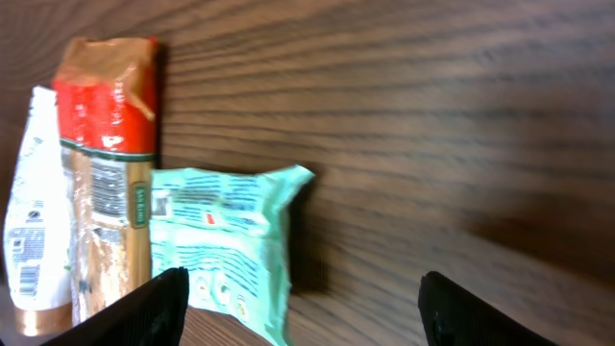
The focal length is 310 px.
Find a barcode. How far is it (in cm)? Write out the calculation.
Pixel: (108, 173)
Edge pixels: (108, 164), (108, 215)
Size in the image = 215 - 164 = 51 px
True size ≈ 3.3 cm
Depth = focal length · true size / size in the image = 310 · 3.3 / 51 = 20.1 cm
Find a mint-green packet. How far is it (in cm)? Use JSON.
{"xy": [218, 224], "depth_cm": 15.1}
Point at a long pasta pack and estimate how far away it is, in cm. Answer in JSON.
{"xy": [103, 81], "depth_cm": 18.5}
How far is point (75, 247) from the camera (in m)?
0.222
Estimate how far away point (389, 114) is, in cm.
12.1
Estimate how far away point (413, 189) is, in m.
0.120
